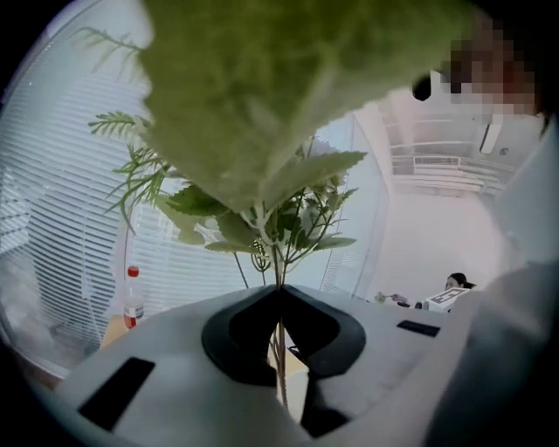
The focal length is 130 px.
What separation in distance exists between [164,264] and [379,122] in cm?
315.9

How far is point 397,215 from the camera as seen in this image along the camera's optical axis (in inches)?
81.69

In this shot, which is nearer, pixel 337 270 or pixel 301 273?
pixel 301 273

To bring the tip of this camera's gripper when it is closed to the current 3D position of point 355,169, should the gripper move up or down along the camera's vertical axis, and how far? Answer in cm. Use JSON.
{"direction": "up", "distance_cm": 53.2}

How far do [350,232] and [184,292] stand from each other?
123.3 centimetres

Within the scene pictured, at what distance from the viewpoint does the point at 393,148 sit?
83.23 inches

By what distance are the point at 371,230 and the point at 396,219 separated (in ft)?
3.938

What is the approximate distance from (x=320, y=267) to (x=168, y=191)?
0.915 meters

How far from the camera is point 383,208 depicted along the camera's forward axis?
1.882m

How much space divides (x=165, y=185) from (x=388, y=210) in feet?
10.485

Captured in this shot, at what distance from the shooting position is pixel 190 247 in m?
0.388

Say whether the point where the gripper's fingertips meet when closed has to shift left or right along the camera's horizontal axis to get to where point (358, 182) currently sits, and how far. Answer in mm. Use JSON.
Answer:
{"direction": "right", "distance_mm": 750}

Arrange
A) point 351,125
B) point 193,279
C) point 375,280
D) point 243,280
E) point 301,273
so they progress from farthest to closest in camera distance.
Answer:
1. point 375,280
2. point 351,125
3. point 301,273
4. point 243,280
5. point 193,279

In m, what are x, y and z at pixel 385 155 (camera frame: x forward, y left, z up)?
(1.886, -1.978, 1.230)

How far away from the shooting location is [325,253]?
87.5 centimetres

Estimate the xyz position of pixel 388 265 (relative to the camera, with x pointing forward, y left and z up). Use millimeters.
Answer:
(1890, -1957, -784)

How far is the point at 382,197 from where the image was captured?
1.790 m

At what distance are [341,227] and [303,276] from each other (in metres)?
0.504

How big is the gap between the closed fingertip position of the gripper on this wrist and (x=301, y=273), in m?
0.694

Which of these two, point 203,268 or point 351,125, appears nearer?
point 203,268

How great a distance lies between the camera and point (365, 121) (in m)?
1.212

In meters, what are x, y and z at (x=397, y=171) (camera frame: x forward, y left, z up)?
(2.184, -2.599, 1.106)

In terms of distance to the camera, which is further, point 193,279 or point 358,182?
point 358,182

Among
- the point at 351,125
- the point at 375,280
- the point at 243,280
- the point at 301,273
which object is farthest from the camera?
the point at 375,280

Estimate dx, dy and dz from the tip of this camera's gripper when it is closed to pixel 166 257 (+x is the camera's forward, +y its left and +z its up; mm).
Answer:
(230, 368, -62)

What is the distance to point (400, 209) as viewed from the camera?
2071 millimetres

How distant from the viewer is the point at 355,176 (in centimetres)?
106.3
